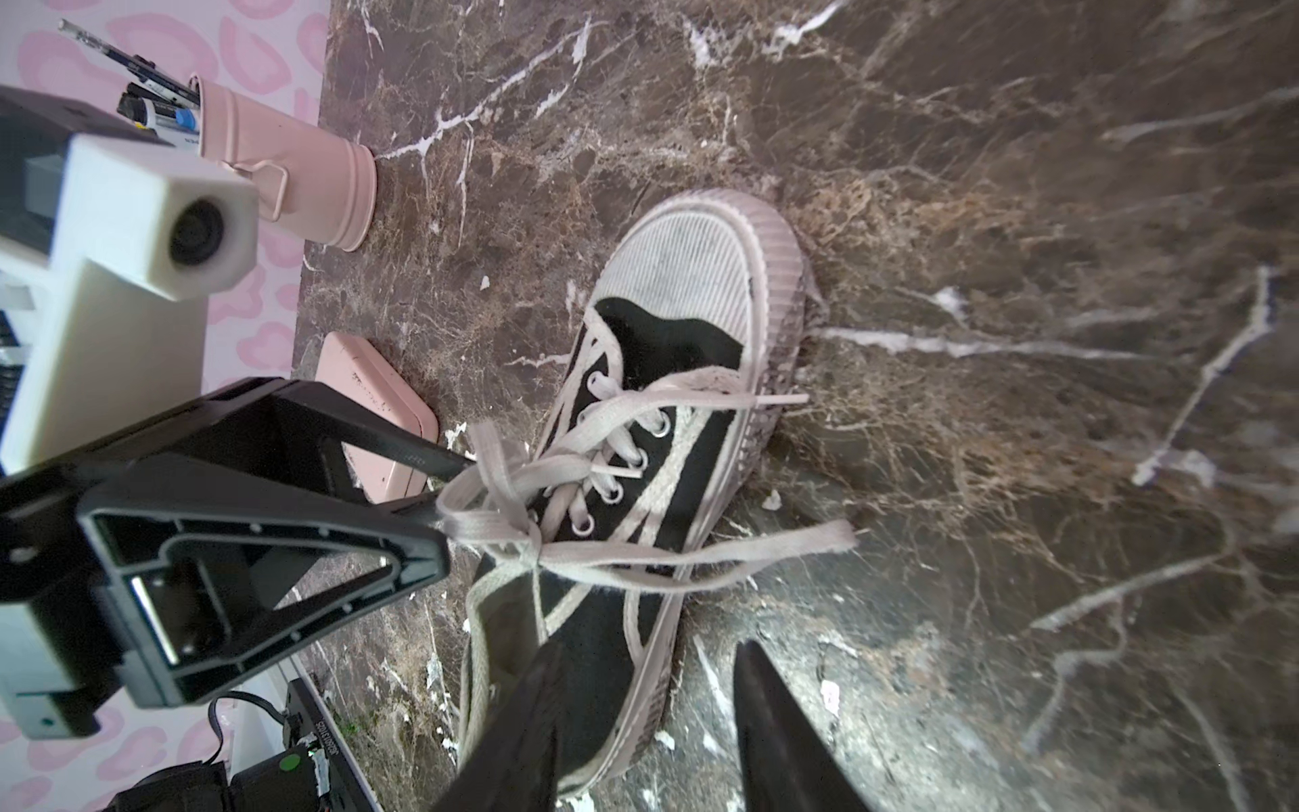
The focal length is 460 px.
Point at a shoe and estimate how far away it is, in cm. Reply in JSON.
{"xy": [593, 520], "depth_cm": 16.7}
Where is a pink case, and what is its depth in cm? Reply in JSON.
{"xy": [354, 367], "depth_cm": 35.7}
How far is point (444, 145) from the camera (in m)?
0.341
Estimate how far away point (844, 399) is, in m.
0.168
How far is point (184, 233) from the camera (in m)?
0.118
